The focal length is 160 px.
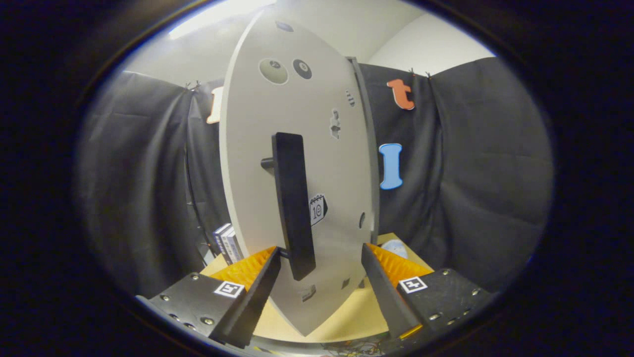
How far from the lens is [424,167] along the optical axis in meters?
0.933

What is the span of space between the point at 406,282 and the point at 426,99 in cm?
132.7

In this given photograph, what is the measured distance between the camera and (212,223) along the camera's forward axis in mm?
846

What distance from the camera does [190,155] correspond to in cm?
75.3

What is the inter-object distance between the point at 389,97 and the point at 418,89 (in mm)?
315

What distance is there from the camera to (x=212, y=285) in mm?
63

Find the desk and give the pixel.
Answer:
(346, 312)

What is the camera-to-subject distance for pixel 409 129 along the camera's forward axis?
895 millimetres

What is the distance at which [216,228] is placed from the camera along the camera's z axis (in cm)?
85.4

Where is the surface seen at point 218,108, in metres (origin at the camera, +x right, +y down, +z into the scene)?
(-0.610, -0.522, 0.729)

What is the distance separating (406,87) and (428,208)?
1.032 m

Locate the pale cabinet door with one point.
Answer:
(257, 163)

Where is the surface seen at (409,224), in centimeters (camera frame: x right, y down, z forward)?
(65.2, 33.0, 103.0)

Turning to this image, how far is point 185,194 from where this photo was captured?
2.511 ft

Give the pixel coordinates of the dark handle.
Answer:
[293, 206]

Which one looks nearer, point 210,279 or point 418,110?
point 210,279

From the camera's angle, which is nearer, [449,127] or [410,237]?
[449,127]

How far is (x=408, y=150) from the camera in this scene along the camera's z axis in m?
0.924

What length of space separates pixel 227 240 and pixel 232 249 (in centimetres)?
5.9

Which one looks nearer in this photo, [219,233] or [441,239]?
[219,233]
